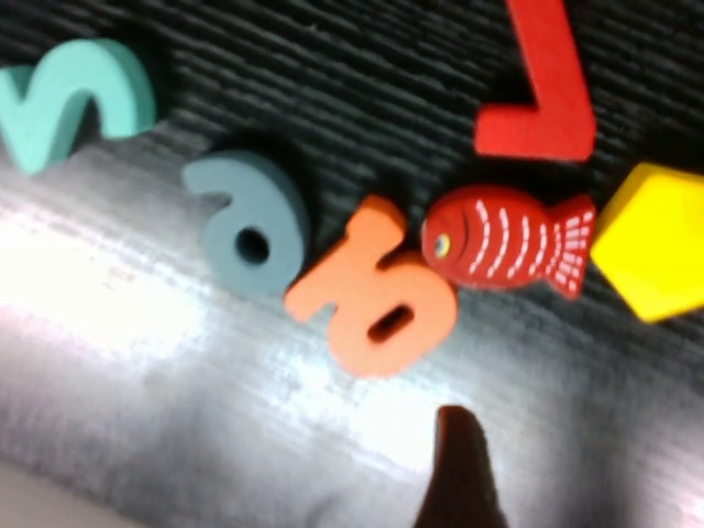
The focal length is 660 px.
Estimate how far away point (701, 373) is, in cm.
17.6
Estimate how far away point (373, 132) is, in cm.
16.7
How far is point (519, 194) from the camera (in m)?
0.159
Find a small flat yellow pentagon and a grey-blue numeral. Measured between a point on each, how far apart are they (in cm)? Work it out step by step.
Small flat yellow pentagon: pixel (655, 235), depth: about 15.3 cm
Grey-blue numeral: pixel (248, 220), depth: about 17.0 cm
Offset across the image: about 9.6 cm
Depth offset = 17.0 - 15.3 = 1.7 cm
Distance = sqrt(offset across the image^2 + depth offset^2) = sqrt(9.6^2 + 1.7^2) = 9.7 cm
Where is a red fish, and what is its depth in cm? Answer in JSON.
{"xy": [506, 243], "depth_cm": 15.9}
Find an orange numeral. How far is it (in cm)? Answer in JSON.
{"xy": [374, 290], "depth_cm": 17.3}
